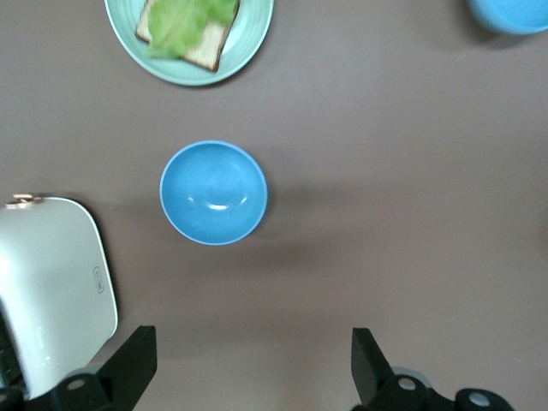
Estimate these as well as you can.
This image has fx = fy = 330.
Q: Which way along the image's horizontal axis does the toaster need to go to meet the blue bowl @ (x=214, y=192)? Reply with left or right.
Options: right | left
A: right
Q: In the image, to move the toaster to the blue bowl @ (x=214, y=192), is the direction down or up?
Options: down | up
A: up
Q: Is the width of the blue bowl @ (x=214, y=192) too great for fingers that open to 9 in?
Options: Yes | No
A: No
